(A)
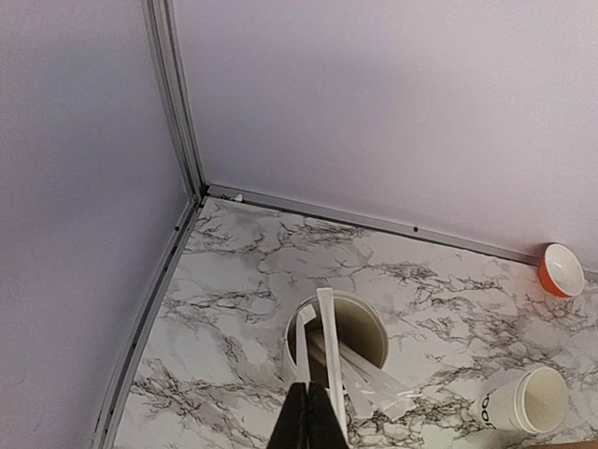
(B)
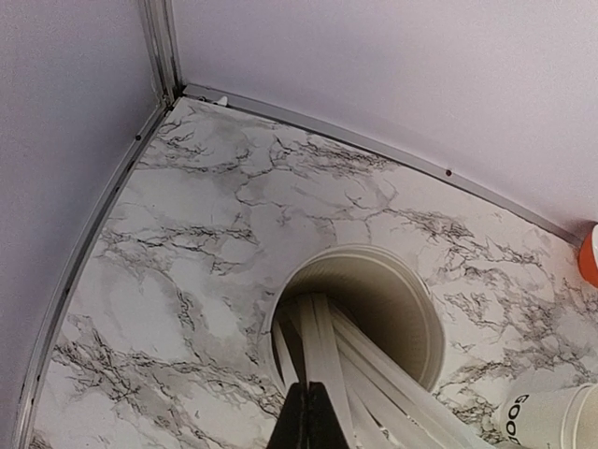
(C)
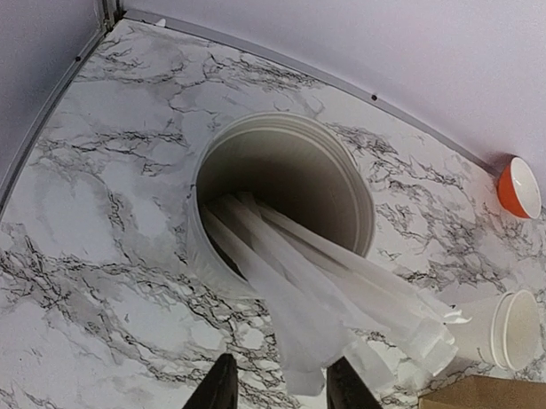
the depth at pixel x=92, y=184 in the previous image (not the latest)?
340 mm
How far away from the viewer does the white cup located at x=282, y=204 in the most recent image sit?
259 mm
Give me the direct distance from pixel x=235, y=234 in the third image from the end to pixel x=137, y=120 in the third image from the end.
248 mm
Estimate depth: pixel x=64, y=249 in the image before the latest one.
314 mm
